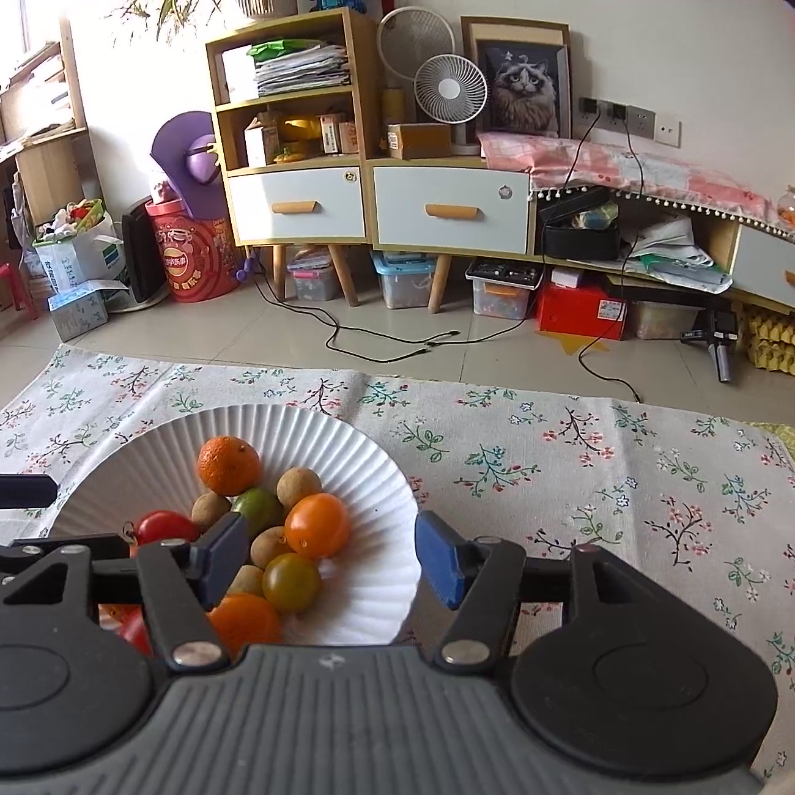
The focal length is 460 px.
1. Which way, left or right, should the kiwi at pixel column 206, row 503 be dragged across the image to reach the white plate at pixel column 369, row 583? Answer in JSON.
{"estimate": "right"}
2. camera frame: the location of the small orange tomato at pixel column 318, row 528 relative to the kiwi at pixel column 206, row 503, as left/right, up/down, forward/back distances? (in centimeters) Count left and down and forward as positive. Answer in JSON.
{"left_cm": -6.5, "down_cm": 0.4, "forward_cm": -3.6}
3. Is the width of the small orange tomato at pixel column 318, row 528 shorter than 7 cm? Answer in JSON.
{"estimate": true}
